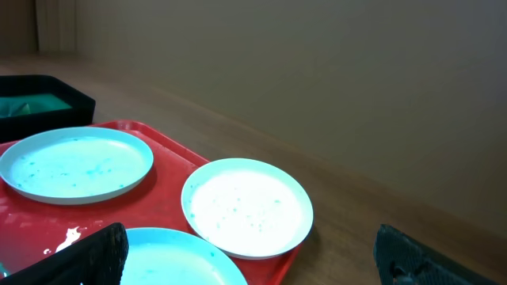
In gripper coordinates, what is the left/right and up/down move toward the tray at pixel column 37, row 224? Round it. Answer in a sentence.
Shift 9 inches to the left and 5 inches down.
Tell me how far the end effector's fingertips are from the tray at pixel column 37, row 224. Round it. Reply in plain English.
Distance from the fingertips to the tray at pixel column 37, row 224: 12 inches.
